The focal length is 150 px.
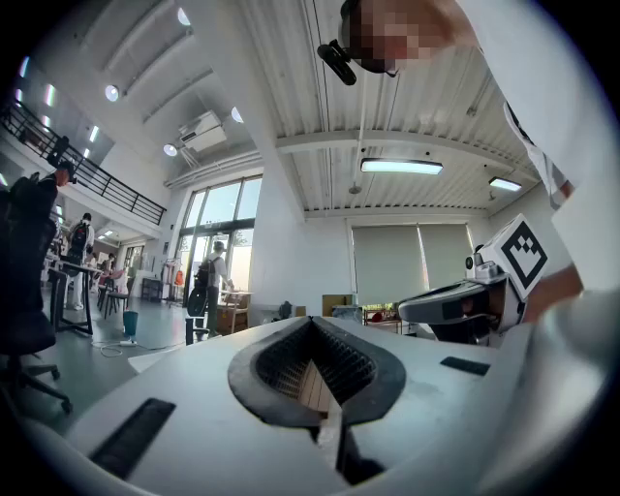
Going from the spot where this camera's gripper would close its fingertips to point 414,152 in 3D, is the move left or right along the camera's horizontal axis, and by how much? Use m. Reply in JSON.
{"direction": "right", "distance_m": 1.652}

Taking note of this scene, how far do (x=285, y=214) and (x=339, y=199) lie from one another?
1.52 metres

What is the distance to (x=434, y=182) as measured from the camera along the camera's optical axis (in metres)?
2.40

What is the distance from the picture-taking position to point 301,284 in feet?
10.94

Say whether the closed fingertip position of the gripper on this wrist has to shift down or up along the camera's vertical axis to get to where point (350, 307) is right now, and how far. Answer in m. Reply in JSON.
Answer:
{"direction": "down", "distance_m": 1.086}

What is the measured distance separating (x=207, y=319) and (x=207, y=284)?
1.976ft

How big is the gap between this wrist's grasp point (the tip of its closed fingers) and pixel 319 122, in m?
2.19

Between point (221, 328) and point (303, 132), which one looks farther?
point (221, 328)

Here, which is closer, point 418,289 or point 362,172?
point 362,172

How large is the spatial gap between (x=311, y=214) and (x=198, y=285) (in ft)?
9.40

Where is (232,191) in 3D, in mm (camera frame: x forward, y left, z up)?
(4984, 2953, 2080)

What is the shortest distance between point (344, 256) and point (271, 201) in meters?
2.58

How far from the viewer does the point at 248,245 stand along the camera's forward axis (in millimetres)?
4191

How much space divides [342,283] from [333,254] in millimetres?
709

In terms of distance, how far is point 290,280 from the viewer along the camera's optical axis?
3.39m

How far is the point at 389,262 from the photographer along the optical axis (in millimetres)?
3346

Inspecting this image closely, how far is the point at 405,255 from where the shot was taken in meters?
3.33

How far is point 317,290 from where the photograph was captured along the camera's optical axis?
128.34 inches

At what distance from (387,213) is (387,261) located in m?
1.19

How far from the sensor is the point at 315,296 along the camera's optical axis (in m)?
3.22

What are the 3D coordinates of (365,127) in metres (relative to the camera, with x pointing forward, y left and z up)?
(1.555, -0.737, 1.574)

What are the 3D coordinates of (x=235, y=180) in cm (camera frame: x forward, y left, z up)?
(508.1, 288.6, 255.5)

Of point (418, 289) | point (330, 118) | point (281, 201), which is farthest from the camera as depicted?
point (281, 201)

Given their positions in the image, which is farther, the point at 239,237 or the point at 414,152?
the point at 239,237

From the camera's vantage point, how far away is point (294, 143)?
1.67m

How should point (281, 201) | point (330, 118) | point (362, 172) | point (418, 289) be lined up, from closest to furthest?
1. point (330, 118)
2. point (362, 172)
3. point (418, 289)
4. point (281, 201)

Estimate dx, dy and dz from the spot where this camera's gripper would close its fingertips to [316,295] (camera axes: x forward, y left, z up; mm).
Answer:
(3117, -136, -1086)
